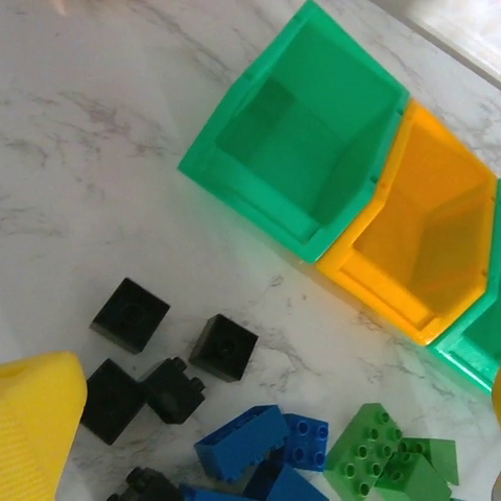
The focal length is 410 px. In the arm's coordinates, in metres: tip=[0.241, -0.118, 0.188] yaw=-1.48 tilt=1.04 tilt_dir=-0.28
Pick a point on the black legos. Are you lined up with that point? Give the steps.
Black legos: pixel (129, 313)
Spot straight below the gripper: (134, 403)
Offset right in the image ≈ -0.010 m
Offset up in the image ≈ 0.048 m
Image right, in the arm's axes = (cos(yaw), sin(yaw)) = (cos(-1.48), sin(-1.48)) = (0.091, -0.996)
Image up, in the arm's axes = (-sin(yaw), cos(yaw)) = (0.996, 0.091)
Move = offset right × image right + offset up × image up = -0.010 × (0.091, -0.996) + 0.048 × (0.996, 0.091) = (0.047, 0.014) m
New position = tip + move = (0.241, -0.118) + (0.047, 0.014) = (0.288, -0.104) m
Distance to move = √(0.047² + 0.014²) = 0.049 m
Lined up (within 0.02 m)? 0.049 ≥ 0.02, so no
